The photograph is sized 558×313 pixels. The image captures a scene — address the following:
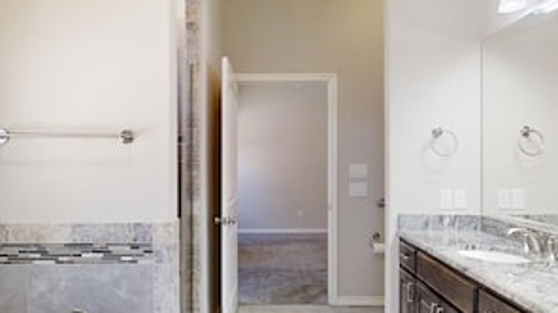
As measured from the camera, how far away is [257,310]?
4989mm

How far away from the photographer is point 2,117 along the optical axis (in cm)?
274

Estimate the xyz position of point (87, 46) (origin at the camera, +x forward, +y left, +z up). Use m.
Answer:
(2.79, 0.93, 0.52)

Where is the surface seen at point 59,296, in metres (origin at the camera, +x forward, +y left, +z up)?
(2.69, 1.08, -0.69)

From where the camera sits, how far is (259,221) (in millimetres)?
10735

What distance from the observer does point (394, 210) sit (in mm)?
3580

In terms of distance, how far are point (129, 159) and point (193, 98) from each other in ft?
4.31

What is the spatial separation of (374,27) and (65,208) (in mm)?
3673

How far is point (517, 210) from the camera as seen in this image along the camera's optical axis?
3.24 m

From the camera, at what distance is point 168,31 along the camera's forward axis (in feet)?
9.31

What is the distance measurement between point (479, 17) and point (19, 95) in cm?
278

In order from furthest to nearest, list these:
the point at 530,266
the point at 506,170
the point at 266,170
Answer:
the point at 266,170 > the point at 506,170 > the point at 530,266

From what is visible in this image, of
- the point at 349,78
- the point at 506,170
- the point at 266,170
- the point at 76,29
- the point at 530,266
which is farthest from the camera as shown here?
the point at 266,170

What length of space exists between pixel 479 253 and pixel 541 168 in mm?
671

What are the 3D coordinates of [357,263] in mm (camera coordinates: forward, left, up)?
(5260, -743, -1021)

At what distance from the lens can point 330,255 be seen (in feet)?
17.2

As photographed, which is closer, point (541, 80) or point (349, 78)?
point (541, 80)

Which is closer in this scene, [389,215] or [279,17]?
[389,215]

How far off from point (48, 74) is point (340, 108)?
3.11 meters

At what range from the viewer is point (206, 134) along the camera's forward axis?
13.7ft

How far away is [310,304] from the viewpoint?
5.22 m

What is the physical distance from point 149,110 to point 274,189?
8.00 metres

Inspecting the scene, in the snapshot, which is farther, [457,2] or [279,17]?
[279,17]
